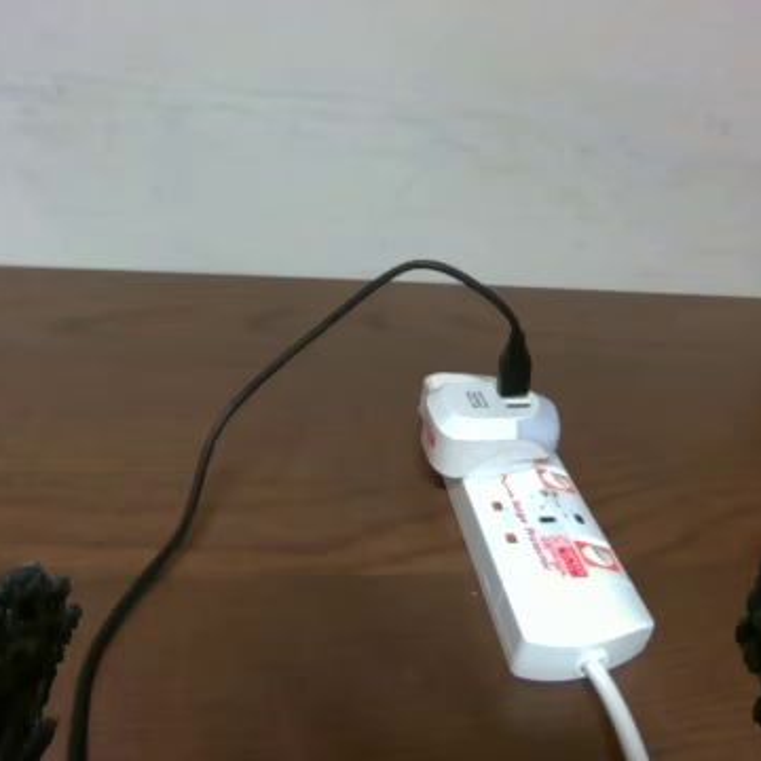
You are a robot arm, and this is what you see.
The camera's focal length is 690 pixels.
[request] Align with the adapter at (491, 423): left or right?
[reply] Right!
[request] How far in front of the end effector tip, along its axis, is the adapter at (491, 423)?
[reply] Around 23.5 cm to go.
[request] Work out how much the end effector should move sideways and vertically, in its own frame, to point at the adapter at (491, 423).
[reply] It's 5.0 cm to the right and 9.5 cm down in the gripper's frame.
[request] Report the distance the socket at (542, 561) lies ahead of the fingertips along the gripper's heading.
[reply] The socket at (542, 561): 17.0 cm.
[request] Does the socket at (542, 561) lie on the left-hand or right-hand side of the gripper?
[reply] It's right for the socket at (542, 561).
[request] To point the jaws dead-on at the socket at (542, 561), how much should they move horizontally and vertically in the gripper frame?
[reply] To line the gripper up with the socket at (542, 561) in its own frame, it should move 6.7 cm to the right and 12.8 cm down.
